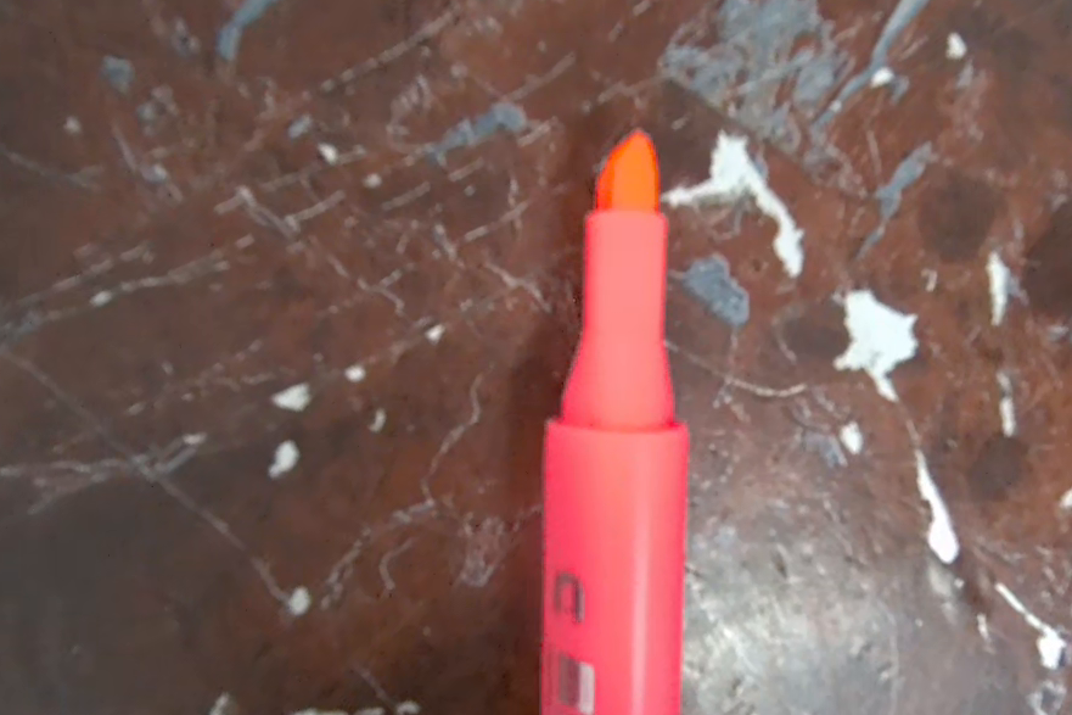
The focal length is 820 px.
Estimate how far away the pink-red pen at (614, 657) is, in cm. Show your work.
Real size ≈ 1.5 cm
Endpoints: (541, 657), (681, 658)
Apparent size = √((681 - 541)² + (658 - 657)²) = 140 px
Depth = focal length × real size / apparent size = 820 × 1.5 / 140 = 8.8 cm
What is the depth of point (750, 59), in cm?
8.9
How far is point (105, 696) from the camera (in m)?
0.087
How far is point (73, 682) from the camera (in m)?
0.086
